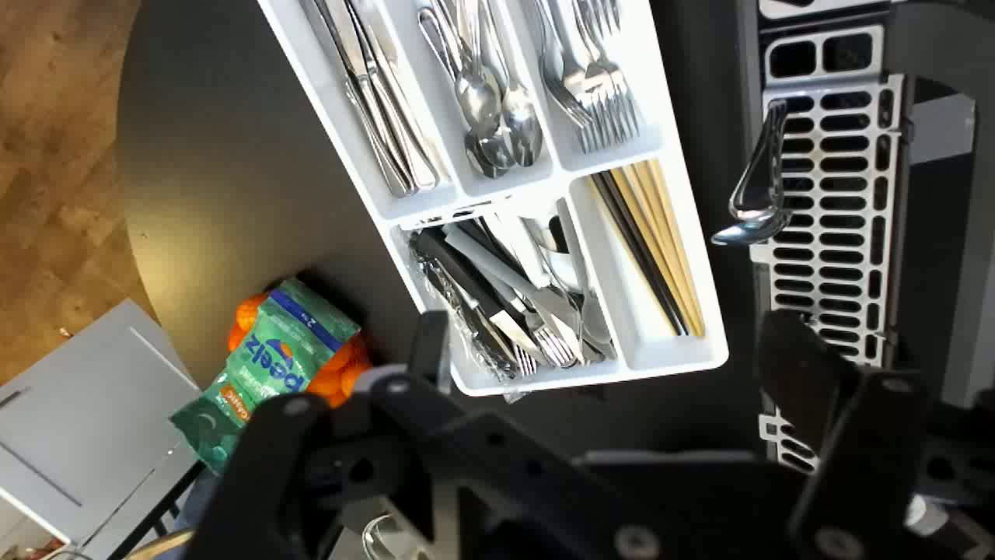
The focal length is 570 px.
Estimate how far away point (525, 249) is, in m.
0.55
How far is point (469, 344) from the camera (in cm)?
62.1
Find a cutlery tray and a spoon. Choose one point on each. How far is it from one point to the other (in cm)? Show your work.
Cutlery tray: pixel (468, 195), depth ~ 51.2 cm
Spoon: pixel (519, 117), depth ~ 48.2 cm
Difference across the image ~ 7.6 cm
Depth difference = 51.2 - 48.2 = 3.0 cm
Distance = sqrt(difference across the image**2 + depth difference**2) = sqrt(7.6**2 + 3.0**2) = 8.2 cm
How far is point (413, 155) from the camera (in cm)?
53.9
